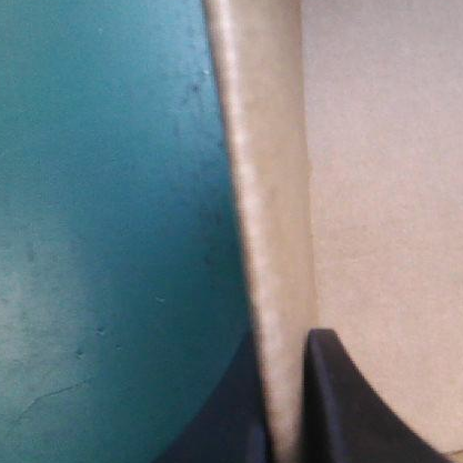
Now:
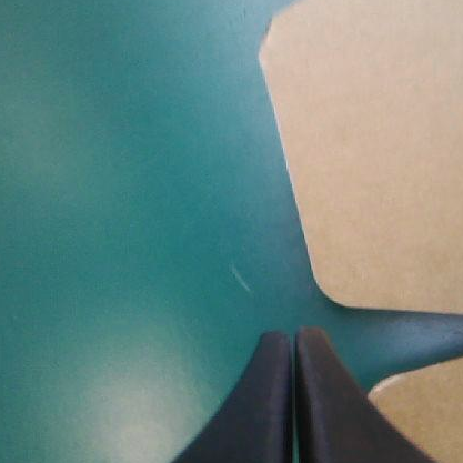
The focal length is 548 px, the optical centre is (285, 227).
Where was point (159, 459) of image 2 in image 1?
out of view
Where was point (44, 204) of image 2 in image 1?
out of view
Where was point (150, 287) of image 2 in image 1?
out of view
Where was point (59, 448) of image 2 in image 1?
out of view
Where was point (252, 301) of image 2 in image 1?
out of view
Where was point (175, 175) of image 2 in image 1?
out of view
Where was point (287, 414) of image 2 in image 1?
on the gripper
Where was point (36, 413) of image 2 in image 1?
out of view
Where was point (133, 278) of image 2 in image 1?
out of view
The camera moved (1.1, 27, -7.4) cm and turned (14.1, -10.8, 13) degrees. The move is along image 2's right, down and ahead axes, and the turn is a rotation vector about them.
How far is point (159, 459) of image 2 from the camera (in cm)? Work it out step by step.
In image 1: out of view, so can't triangulate
Estimated depth: about 26.1 cm
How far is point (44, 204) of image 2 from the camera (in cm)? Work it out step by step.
In image 1: out of view, so can't triangulate
Estimated depth: about 29.0 cm
